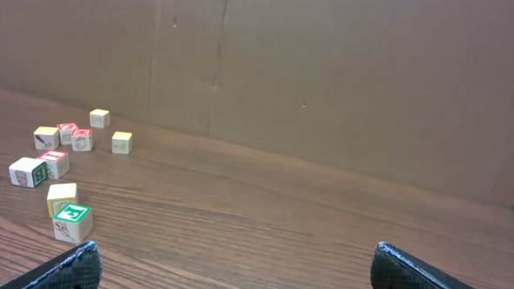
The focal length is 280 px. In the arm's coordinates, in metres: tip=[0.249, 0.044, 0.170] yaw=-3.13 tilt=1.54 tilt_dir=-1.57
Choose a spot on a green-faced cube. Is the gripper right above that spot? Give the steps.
Green-faced cube: at (73, 215)
Spot straight below the gripper: below the picture
Error right in the picture ~ -0.157 m
Error up in the picture ~ 0.177 m
Picture right, in the arm's axes = (cos(yaw), sin(yaw)) = (cos(-3.13), sin(-3.13)) = (-1.000, -0.012)
Picture up, in the arm's axes = (-sin(yaw), cos(yaw)) = (0.012, -1.000)
Move = error right * picture right + error up * picture up = -0.157 * (-1.000, -0.012) + 0.177 * (0.012, -1.000) = (0.159, -0.175) m
Target = tip + move = (0.249, 0.044) + (0.159, -0.175) = (0.408, -0.131) m
Distance to move = sqrt(0.159**2 + (-0.175)**2) = 0.236 m
Lined up (within 0.02 m)? 0.236 >= 0.02, so no
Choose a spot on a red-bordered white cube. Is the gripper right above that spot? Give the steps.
Red-bordered white cube: at (55, 162)
Spot straight below the gripper: below the picture
Error right in the picture ~ -0.238 m
Error up in the picture ~ 0.284 m
Picture right, in the arm's axes = (cos(yaw), sin(yaw)) = (cos(-3.13), sin(-3.13)) = (-1.000, -0.012)
Picture up, in the arm's axes = (-sin(yaw), cos(yaw)) = (0.012, -1.000)
Move = error right * picture right + error up * picture up = -0.238 * (-1.000, -0.012) + 0.284 * (0.012, -1.000) = (0.241, -0.281) m
Target = tip + move = (0.249, 0.044) + (0.241, -0.281) = (0.490, -0.237) m
Distance to move = sqrt(0.241**2 + (-0.281)**2) = 0.370 m
Lined up (within 0.02 m)? 0.370 >= 0.02, so no
